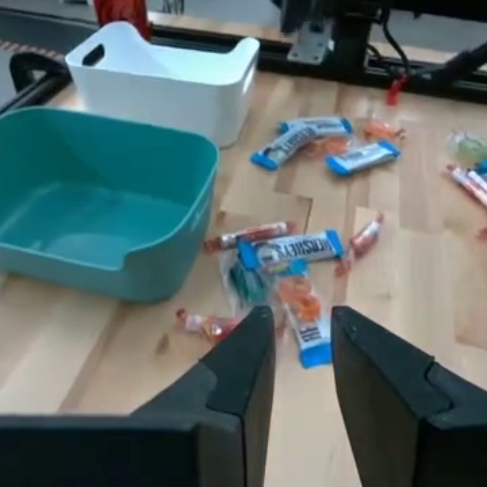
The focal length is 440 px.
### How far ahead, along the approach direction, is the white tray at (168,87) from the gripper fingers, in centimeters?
38.0

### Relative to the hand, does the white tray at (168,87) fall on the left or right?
left

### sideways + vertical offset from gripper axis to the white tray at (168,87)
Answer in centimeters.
left 10.9, up 5.7

